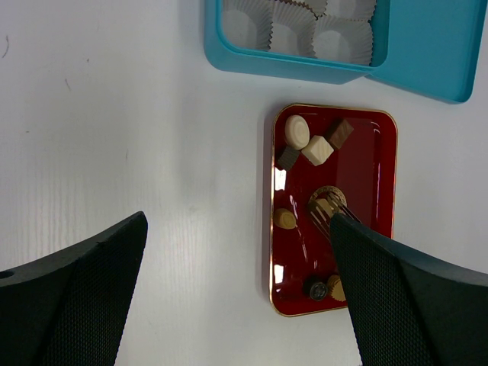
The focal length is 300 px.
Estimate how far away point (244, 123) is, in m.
0.326
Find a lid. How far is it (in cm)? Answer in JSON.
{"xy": [435, 34], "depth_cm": 39.6}
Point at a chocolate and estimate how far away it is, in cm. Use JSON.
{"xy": [339, 131], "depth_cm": 34.4}
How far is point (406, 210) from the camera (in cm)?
40.4
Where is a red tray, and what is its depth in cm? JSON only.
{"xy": [360, 169], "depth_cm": 37.4}
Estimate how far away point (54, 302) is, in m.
0.075
